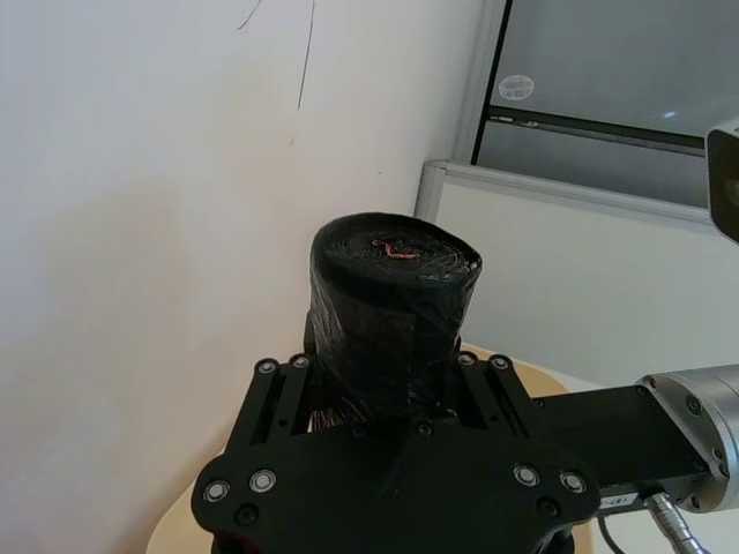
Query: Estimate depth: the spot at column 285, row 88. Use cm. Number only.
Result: 31.4
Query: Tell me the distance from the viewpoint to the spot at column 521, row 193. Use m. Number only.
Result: 0.759
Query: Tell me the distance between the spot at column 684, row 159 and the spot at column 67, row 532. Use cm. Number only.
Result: 119.9
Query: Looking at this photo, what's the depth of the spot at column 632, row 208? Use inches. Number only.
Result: 28.1
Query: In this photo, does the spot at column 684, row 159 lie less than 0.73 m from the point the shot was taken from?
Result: No.
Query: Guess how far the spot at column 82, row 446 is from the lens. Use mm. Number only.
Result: 222
